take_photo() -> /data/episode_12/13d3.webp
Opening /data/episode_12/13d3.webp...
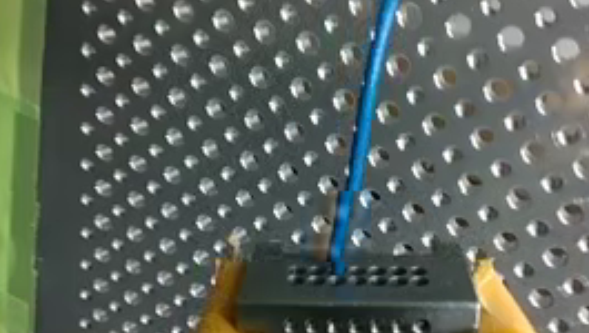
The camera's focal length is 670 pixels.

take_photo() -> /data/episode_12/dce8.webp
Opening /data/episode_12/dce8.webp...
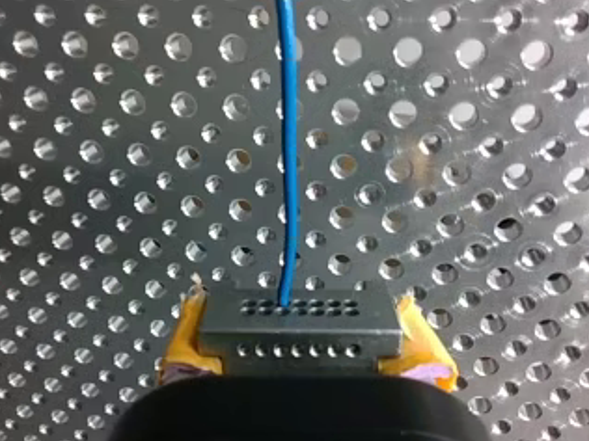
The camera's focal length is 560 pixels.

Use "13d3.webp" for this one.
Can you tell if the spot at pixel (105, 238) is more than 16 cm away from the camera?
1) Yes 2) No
1)
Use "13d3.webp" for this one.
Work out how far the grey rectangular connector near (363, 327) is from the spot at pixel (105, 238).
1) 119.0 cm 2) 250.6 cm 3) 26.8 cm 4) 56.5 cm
3)
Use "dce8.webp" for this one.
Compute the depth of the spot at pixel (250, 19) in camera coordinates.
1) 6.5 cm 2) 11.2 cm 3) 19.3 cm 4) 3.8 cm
3)
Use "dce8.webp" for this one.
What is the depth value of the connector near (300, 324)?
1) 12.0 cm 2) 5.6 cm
1)
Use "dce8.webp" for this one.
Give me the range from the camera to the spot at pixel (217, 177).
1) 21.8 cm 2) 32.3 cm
1)
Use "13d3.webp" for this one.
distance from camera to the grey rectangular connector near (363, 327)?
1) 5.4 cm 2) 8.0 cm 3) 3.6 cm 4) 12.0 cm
4)
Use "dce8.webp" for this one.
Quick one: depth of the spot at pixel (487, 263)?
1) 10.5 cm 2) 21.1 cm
2)
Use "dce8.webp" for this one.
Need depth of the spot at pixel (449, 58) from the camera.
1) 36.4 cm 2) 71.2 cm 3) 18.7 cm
3)
